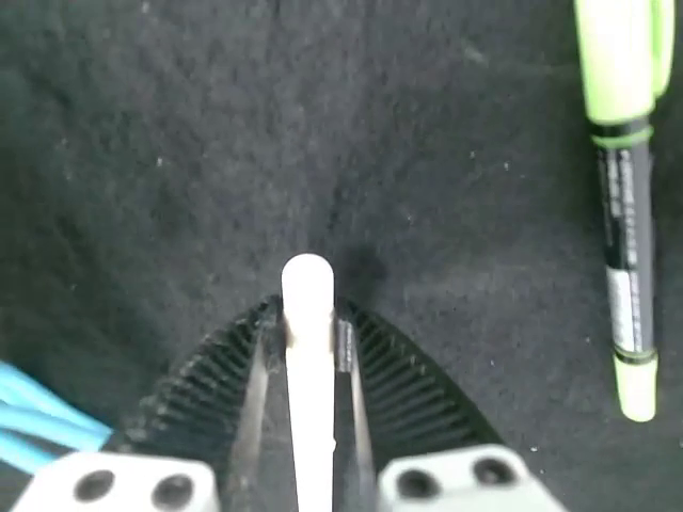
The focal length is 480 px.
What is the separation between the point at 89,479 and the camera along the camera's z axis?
75 millimetres

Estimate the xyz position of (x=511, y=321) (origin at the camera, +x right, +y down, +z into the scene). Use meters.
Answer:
(0.050, 0.020, 0.139)

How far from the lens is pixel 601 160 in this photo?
105mm

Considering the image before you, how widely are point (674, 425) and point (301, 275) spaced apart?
5.39 inches

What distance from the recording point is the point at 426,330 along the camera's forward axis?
0.142 m

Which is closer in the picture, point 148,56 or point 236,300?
point 148,56

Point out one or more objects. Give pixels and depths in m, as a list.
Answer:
- green highlighter (624, 213): 0.108 m
- long white pen (307, 353): 0.124 m

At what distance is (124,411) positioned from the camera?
16.7 cm

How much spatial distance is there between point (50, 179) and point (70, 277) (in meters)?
0.030

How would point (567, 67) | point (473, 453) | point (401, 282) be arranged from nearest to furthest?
point (473, 453) → point (567, 67) → point (401, 282)

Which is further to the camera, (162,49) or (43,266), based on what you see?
(43,266)

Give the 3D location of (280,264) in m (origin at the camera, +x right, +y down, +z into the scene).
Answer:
(-0.015, 0.003, 0.132)

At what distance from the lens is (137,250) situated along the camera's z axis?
131 millimetres

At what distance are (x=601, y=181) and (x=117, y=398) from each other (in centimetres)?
15.8

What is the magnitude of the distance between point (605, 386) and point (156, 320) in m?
0.139

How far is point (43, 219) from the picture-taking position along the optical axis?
0.418 feet

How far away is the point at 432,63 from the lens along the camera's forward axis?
102 mm

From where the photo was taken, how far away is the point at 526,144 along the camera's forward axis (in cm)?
11.1
